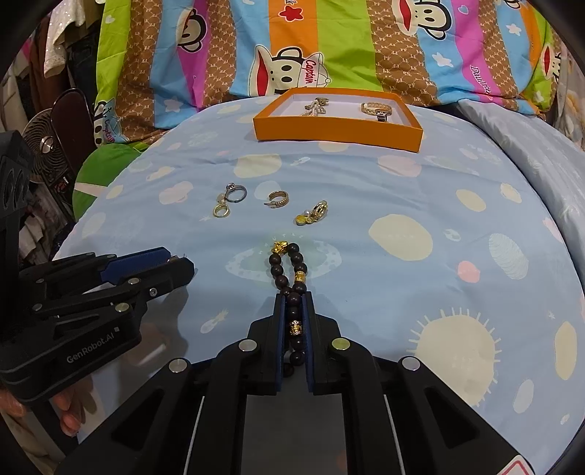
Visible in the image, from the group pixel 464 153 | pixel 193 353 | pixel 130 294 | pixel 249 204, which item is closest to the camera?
pixel 130 294

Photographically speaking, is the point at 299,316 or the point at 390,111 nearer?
the point at 299,316

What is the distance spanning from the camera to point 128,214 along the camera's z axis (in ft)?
0.689

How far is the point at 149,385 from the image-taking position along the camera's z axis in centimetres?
5.2

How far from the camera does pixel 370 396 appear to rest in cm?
5.2

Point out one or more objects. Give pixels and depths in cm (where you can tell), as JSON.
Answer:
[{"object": "green cushion", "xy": [106, 164], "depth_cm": 41.0}, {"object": "dark bead bracelet", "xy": [289, 272]}, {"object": "fan", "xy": [48, 154]}]

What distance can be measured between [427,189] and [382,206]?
5.7 cm

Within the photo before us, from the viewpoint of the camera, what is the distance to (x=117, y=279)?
0.387ft

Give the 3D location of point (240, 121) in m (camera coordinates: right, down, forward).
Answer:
(-0.092, -0.215, 0.341)

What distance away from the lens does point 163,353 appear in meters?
0.112

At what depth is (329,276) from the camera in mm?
136

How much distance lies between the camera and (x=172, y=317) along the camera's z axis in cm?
12.8

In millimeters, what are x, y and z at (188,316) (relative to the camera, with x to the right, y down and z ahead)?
(-67, 45, 128)

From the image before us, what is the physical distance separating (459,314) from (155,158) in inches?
16.67

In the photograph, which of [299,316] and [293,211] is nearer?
[299,316]

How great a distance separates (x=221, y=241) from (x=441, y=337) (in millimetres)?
162

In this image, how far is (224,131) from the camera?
1.041 feet

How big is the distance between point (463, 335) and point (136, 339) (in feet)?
0.546
